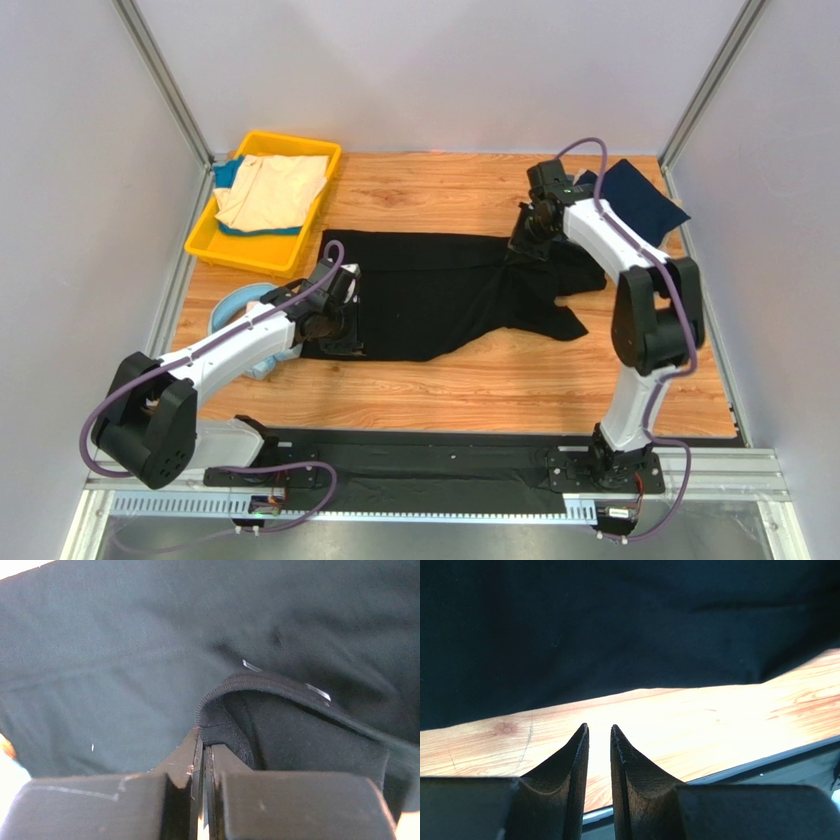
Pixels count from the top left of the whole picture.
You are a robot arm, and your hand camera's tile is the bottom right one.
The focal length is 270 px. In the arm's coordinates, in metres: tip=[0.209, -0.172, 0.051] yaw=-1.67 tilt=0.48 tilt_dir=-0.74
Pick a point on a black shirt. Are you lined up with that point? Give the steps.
Black shirt: at (581, 620)
Spot straight below the gripper: (581, 696)
Offset right in the image ~ 0.001 m
Offset up in the image ~ 0.051 m
Image right, in the arm's axes = (cos(yaw), sin(yaw)) = (cos(-1.67), sin(-1.67)) = (-0.099, -0.995)
Image up, in the arm's axes = (-sin(yaw), cos(yaw)) = (0.995, -0.099)
Move = offset right * image right + offset up * image up = 0.001 * (-0.099, -0.995) + 0.051 * (0.995, -0.099) = (0.051, -0.006) m
Target = tip + move = (0.209, -0.172) + (0.051, -0.006) = (0.260, -0.178) m
Length of the move = sqrt(0.051**2 + (-0.006)**2) = 0.051 m
Lined up (within 0.02 m)? 0.051 >= 0.02, so no
